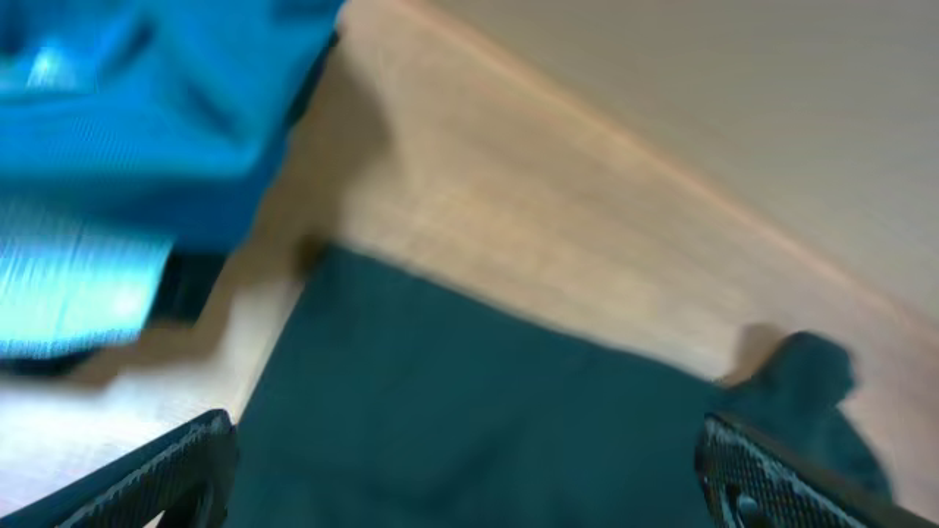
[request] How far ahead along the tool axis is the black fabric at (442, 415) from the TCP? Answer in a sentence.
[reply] The forward offset of the black fabric at (442, 415) from the gripper's fingertips along the tool axis is 16.8 centimetres.
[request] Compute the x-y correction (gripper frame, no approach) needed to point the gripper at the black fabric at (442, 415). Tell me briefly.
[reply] Move 1.9 centimetres left and 15.6 centimetres down.
